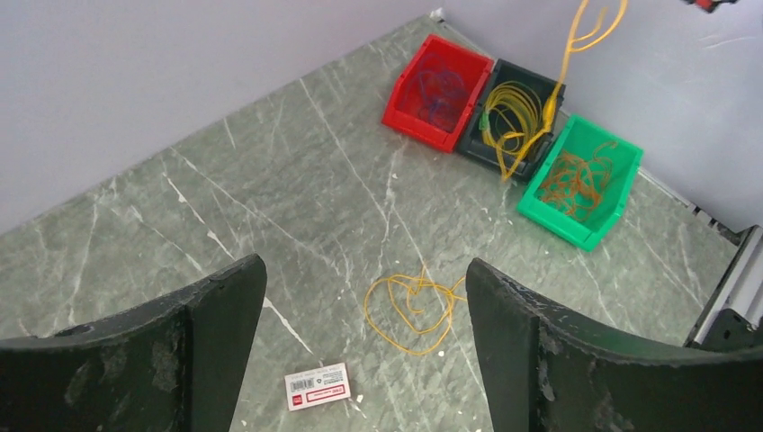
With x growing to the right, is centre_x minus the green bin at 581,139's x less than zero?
Yes

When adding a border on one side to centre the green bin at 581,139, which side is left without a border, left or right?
Left

